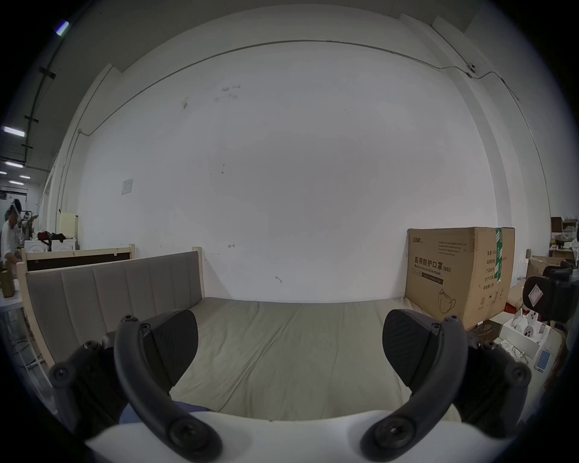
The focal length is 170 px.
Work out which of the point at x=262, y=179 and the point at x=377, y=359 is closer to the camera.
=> The point at x=377, y=359
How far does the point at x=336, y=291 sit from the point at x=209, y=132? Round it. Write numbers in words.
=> One hundred sixty centimetres
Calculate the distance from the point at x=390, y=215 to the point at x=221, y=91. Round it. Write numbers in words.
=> One hundred eighty-three centimetres
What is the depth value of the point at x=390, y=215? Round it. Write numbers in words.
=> One hundred six centimetres
